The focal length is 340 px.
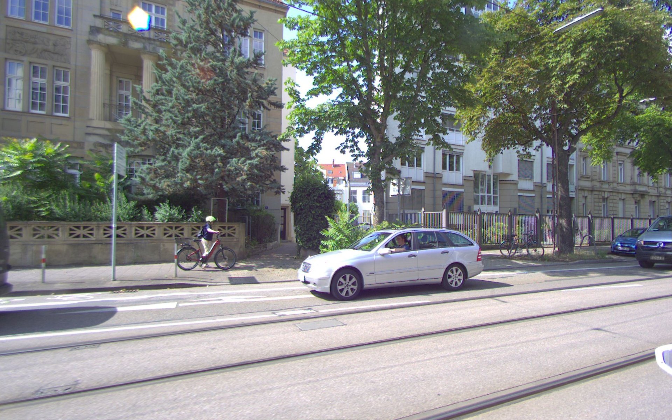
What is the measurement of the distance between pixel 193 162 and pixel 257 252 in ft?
17.3

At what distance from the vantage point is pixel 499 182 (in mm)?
29053

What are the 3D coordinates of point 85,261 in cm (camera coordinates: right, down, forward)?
(-843, 157, 1149)

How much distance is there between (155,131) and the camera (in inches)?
493

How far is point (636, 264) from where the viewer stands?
41.9 ft

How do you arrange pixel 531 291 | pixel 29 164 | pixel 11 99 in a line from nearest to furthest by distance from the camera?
pixel 531 291 → pixel 29 164 → pixel 11 99

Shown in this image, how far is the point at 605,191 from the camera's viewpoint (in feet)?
114

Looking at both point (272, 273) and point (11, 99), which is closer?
point (272, 273)

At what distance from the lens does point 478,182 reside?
31.7 meters

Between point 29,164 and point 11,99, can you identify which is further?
point 11,99

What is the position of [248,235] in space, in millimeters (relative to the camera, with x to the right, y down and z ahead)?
(-4664, 1116, 17805)

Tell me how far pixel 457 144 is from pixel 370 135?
16029mm

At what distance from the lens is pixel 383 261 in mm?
7324

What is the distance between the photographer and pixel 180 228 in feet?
43.0

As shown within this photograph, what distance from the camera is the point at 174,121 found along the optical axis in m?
12.0

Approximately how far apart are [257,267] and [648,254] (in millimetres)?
13628

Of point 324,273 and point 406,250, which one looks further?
point 406,250

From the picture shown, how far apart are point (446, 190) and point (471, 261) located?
61.9 feet

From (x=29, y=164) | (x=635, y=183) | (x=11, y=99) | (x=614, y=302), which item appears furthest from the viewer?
(x=635, y=183)

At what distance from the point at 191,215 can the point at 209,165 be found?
7.91ft

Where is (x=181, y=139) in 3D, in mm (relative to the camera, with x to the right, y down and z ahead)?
(-5460, -2447, 12003)

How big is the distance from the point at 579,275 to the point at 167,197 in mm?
15230

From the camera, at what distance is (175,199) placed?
1485cm
